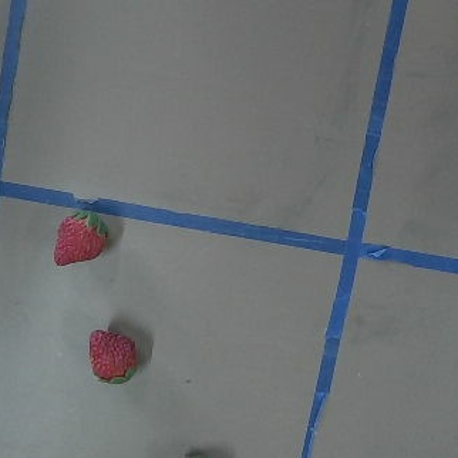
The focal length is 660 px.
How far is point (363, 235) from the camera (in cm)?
44.1
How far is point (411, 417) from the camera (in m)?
0.46
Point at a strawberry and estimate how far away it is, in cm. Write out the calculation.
Location: (81, 229)
Endpoints: (57, 238), (107, 238)
Span in pixels = 107 − 57 = 50 px
Actual span ≈ 3.1 cm
Depth = focal length × actual span / span in pixels = 660 × 3.1 / 50 = 40.9 cm
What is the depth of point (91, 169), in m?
0.44
